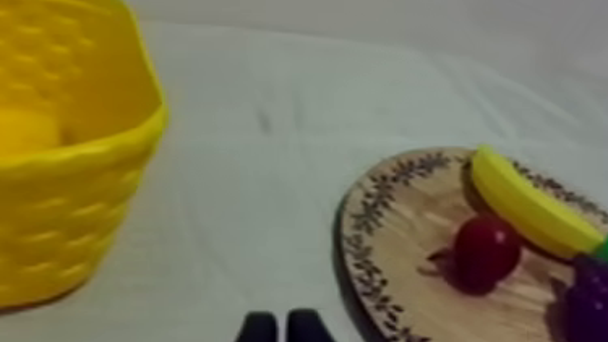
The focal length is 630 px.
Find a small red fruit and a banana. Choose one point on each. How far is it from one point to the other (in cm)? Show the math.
Small red fruit: at (487, 253), depth ≈ 41.5 cm
Banana: at (543, 219), depth ≈ 47.4 cm
Offset in the image plane ≈ 7.5 cm
Depth offset = 47.4 - 41.5 = 5.9 cm
Total distance = sqrt(offset in the image plane^2 + depth offset^2) = sqrt(7.5^2 + 5.9^2) = 9.5 cm
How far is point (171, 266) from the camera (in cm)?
39.2
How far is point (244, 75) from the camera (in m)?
0.610
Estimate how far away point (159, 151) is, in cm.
48.3
